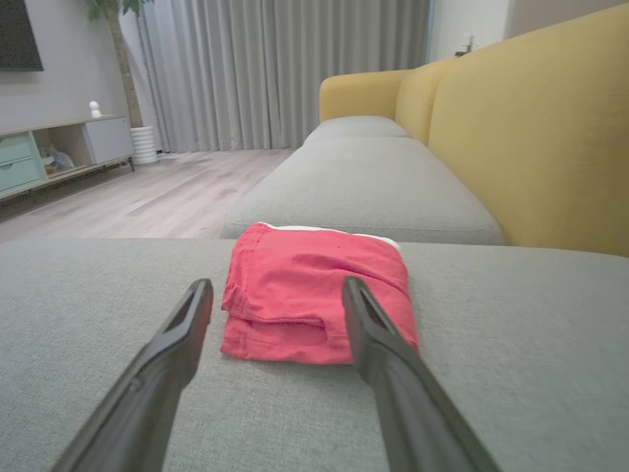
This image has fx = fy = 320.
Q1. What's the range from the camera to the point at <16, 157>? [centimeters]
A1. I'd say 178.4 centimeters.

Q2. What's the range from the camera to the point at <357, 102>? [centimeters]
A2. I'd say 272.2 centimeters.

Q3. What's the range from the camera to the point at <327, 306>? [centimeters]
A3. I'd say 23.3 centimeters.

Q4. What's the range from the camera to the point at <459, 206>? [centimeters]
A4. I'd say 67.9 centimeters.

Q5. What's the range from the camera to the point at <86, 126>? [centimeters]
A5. I'd say 230.7 centimeters.

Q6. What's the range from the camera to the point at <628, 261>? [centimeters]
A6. I'd say 43.6 centimeters.

